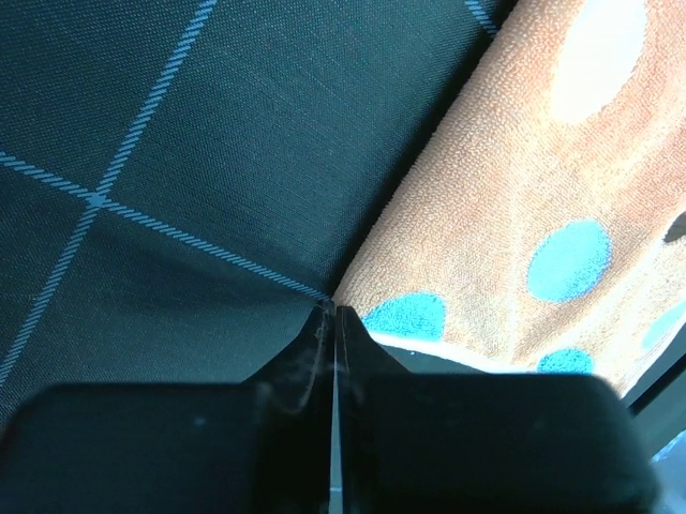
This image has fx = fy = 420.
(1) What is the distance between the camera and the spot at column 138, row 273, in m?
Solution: Approximately 0.128 metres.
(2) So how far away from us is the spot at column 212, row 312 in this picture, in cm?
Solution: The depth is 14.5 centimetres.
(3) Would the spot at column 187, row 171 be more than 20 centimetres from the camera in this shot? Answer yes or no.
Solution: No.
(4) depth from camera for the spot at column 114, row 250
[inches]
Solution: The depth is 4.8 inches.
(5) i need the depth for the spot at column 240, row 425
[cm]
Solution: I'd estimate 3.5 centimetres.
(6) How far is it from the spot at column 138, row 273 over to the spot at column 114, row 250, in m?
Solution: I'd say 0.010 metres.
